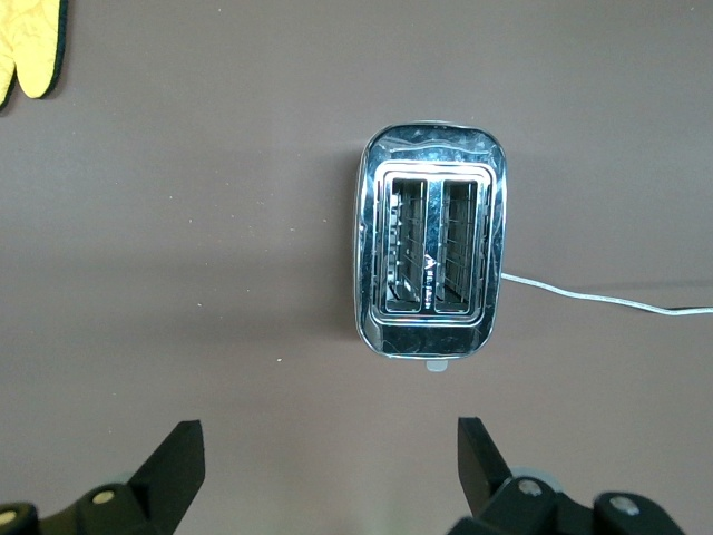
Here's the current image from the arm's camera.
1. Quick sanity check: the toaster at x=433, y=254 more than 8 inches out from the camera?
yes
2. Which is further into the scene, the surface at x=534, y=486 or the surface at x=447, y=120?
surface at x=447, y=120
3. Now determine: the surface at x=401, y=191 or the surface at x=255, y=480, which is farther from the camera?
surface at x=255, y=480
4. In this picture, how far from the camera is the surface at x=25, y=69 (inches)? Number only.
22.0
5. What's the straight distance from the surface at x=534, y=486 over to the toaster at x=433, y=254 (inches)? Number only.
13.9
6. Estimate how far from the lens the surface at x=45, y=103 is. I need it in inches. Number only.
22.7
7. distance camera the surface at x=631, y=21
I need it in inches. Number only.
23.2
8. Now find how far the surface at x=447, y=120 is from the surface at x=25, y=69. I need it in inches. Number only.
22.2
